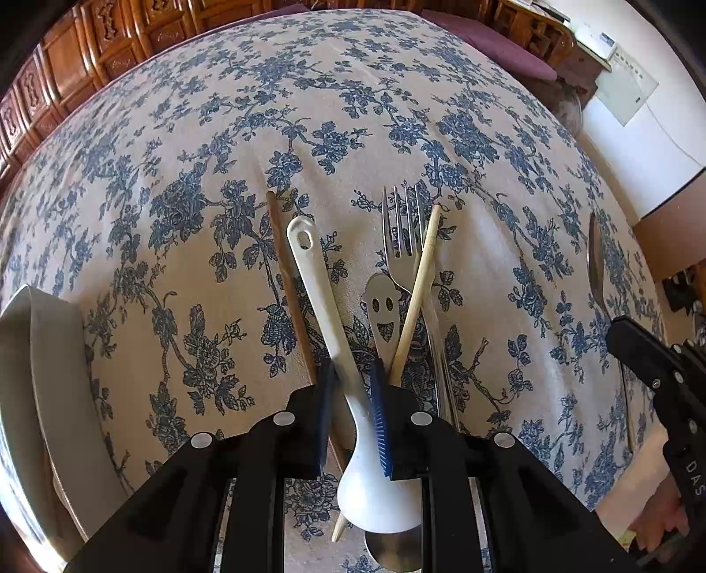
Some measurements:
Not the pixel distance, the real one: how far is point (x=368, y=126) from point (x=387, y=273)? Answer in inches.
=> 4.8 in
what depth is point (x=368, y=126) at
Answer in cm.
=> 17.8 cm
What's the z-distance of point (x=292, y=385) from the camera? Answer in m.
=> 0.128 m
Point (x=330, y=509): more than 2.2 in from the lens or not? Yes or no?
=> yes
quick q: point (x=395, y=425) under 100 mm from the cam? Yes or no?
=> yes
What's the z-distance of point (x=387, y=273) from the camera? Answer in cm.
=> 14.6 cm
